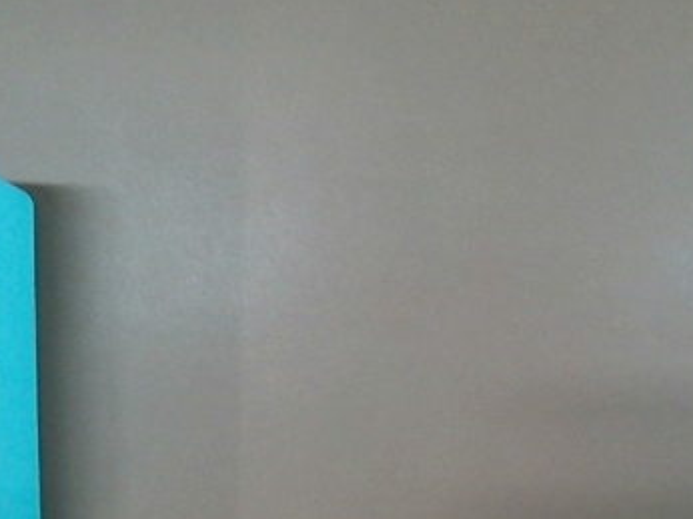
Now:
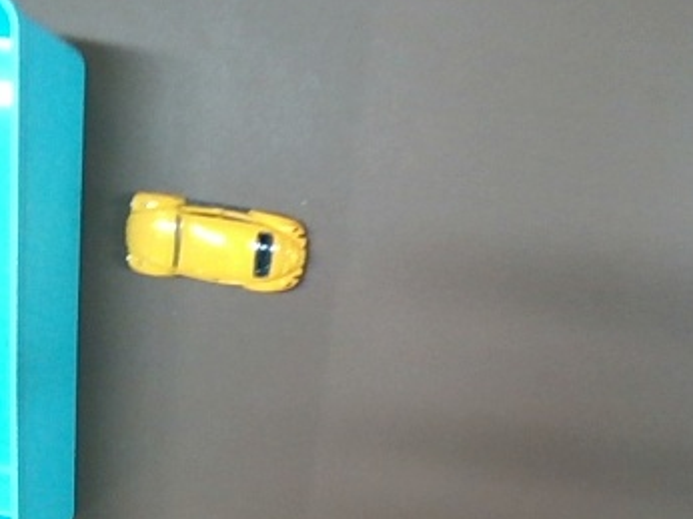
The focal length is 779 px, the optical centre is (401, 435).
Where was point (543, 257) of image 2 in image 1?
[401, 308]
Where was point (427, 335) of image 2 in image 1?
[317, 381]
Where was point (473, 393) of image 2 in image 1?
[362, 425]
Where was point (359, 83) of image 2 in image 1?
[239, 193]
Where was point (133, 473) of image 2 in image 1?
out of view
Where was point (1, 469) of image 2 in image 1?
out of view
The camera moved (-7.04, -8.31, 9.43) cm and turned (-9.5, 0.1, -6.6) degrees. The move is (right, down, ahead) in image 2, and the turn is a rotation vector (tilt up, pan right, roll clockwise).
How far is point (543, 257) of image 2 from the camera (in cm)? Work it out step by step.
Same point in image 1: (401, 308)
Lens distortion: small
Corrected for the turn = (401, 308) rotated by (9.5, -0.1, 6.6) degrees = (422, 172)
Parallax in x = 422 - 543 = -121 px
Pixels from centre = 422 - 401 = 21 px
Depth = (focal length × move right - pixels from centre × move ahead) / parallax = (779 × (-7.04) - 21 × 9.43) / (-121) = (-5484.16 - 198.03) / (-121) = -5682.19 / (-121) = 47.0 cm
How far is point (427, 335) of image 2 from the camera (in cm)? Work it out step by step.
Same point in image 1: (317, 381)
Lens distortion: small
Corrected for the turn = (317, 381) rotated by (9.5, -0.1, 6.6) degrees = (328, 239)
Parallax in x = 328 - 427 = -99 px
Pixels from centre = 328 - 401 = -73 px
Depth = (focal length × move right - pixels from centre × move ahead) / parallax = (779 × (-7.04) - (-73) × 9.43) / (-99) = (-5484.16 - (-688.39)) / (-99) = -4795.77 / (-99) = 48.4 cm
